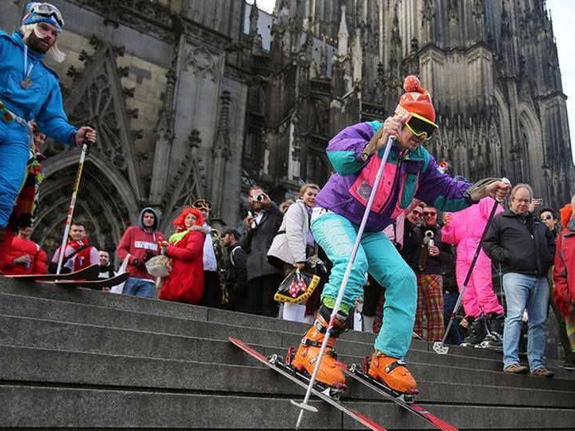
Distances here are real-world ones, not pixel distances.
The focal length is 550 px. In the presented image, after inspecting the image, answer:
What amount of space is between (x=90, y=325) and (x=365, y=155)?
1.98 m

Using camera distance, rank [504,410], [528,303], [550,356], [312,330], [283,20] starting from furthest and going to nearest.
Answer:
[283,20]
[550,356]
[528,303]
[504,410]
[312,330]

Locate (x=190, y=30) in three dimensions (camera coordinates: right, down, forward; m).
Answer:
(-2.55, -4.91, 14.63)

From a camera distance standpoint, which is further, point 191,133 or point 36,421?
point 191,133

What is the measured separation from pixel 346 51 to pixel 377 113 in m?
4.03

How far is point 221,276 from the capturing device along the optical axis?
23.9ft

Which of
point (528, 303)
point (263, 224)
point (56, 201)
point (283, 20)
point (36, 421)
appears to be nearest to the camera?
point (36, 421)

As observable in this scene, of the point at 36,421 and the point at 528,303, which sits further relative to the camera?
the point at 528,303

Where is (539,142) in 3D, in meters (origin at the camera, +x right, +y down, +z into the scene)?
(17.40, -5.06, 36.97)

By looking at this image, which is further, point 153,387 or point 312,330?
point 312,330

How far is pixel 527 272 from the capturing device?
551cm

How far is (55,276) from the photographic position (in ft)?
13.3

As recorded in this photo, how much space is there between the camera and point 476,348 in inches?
249

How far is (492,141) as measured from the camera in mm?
29055

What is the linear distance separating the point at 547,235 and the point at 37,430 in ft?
17.3

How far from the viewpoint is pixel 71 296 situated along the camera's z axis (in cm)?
414

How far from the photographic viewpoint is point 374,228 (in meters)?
3.69

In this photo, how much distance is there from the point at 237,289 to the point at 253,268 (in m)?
0.78

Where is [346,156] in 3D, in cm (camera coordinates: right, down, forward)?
(38, -38, 349)

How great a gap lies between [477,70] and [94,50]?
22.7m

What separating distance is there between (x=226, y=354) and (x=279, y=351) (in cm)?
60

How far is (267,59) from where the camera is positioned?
27750mm

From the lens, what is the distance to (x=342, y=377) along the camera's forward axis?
10.5 feet
